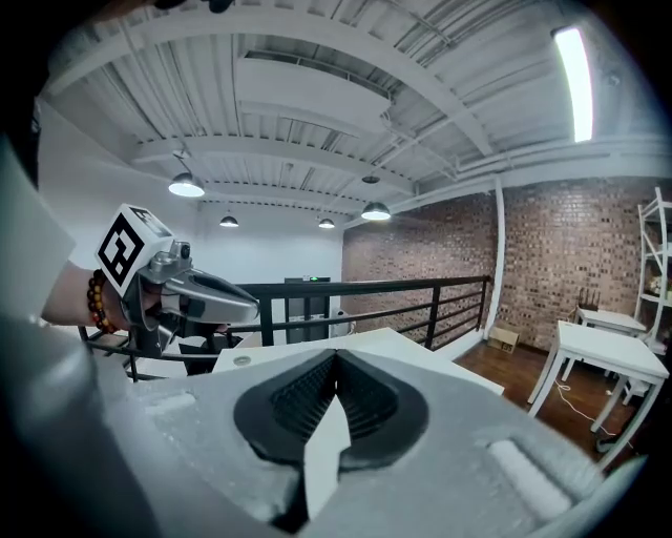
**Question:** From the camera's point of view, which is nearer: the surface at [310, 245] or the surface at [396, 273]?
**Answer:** surface at [396, 273]

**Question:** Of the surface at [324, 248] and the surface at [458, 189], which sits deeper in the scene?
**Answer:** surface at [324, 248]

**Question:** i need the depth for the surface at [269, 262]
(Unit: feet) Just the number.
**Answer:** 18.1

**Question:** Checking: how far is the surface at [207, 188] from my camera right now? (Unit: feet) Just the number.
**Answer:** 10.0

